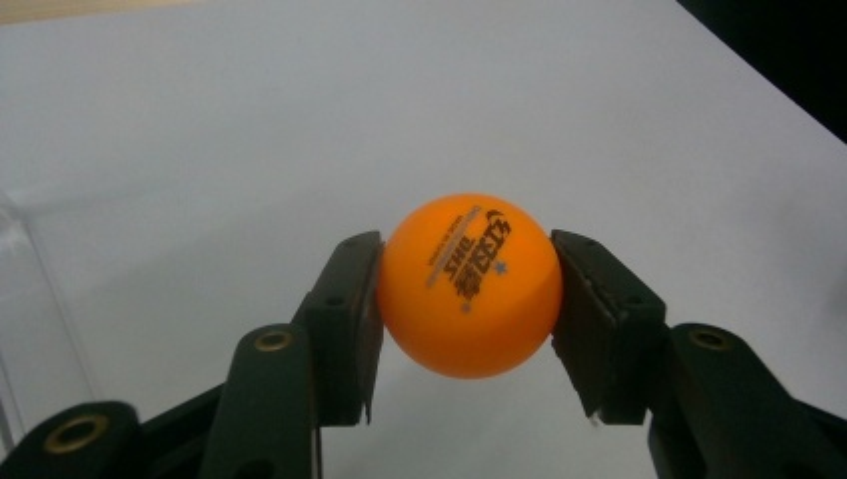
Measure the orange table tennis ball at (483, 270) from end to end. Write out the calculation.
Real size ≈ 3.6 cm
Opposite edges: (404, 350), (533, 221)
Apparent size = √((533 - 404)² + (350 - 221)²) = 182 px
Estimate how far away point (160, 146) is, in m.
0.208
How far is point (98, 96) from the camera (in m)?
0.212
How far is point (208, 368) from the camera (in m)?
0.168
